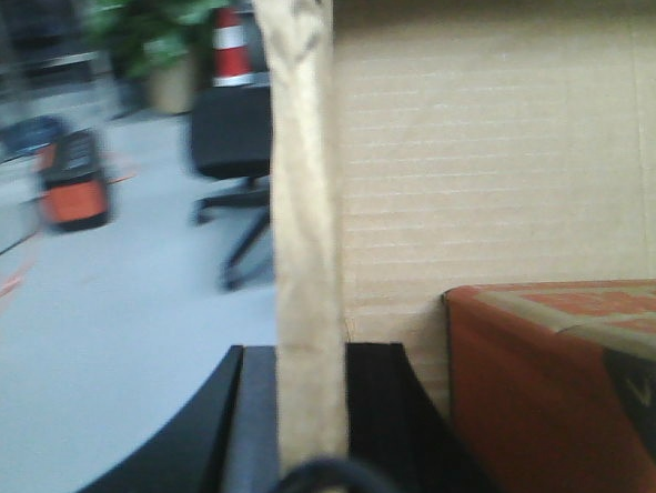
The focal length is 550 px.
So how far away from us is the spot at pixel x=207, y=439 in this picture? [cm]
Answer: 8 cm
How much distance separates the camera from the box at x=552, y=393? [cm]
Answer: 17 cm
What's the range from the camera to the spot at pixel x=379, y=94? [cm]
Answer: 26 cm
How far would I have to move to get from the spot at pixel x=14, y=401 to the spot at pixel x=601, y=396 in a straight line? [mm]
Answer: 1536 mm
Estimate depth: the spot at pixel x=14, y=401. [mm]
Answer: 1375 mm
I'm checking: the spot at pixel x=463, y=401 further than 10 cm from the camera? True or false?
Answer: true
